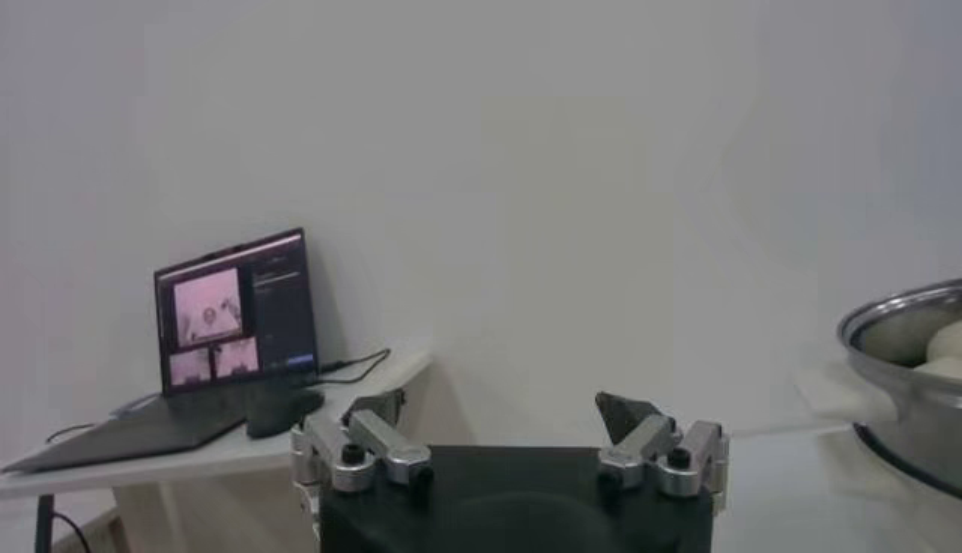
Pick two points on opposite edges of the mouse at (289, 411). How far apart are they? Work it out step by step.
Real size: about 8.9 cm
Opposite edges: (247, 420), (322, 405)
Apparent size = sqrt((322 - 247)^2 + (420 - 405)^2) = 76 px
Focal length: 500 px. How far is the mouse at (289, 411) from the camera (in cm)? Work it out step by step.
Distance from the camera = focal length * real size / apparent size = 500 * 8.9 / 76 = 58.6 cm
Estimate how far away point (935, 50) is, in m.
0.586
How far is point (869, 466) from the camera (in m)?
0.349
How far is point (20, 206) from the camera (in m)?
1.096
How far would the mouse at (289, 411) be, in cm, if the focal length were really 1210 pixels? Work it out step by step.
Distance from the camera = focal length * real size / apparent size = 1210 * 8.9 / 76 = 141.7 cm
